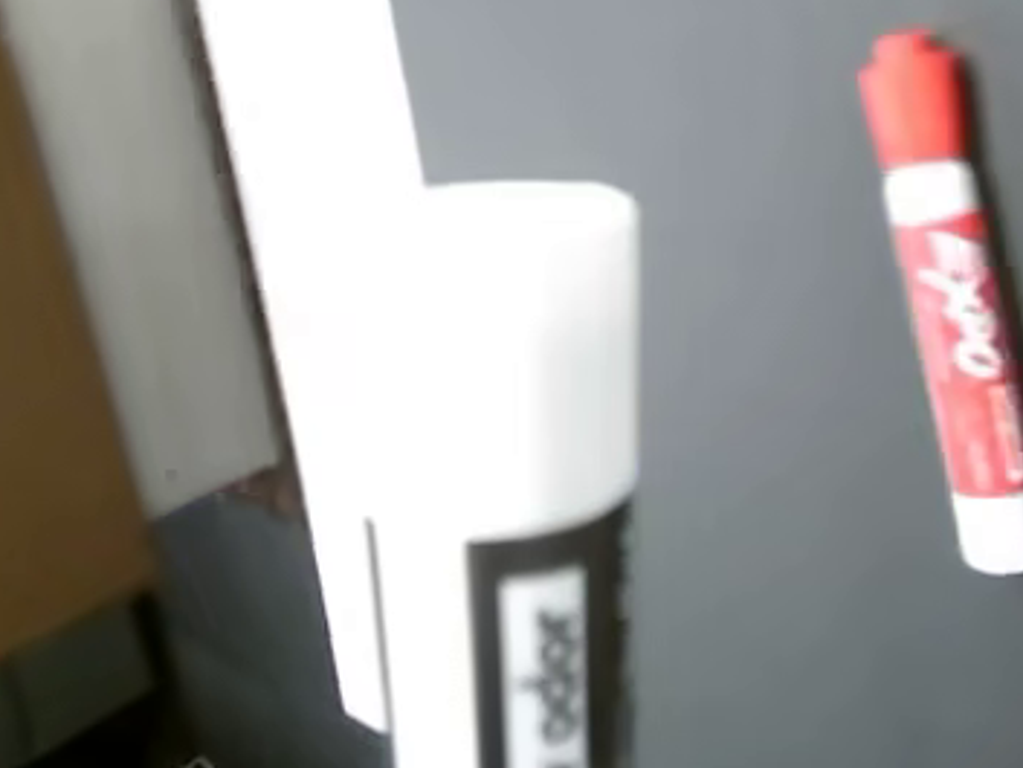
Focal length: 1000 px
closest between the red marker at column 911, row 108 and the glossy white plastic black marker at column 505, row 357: glossy white plastic black marker
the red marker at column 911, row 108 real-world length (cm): 12
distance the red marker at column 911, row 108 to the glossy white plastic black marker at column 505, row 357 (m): 0.17
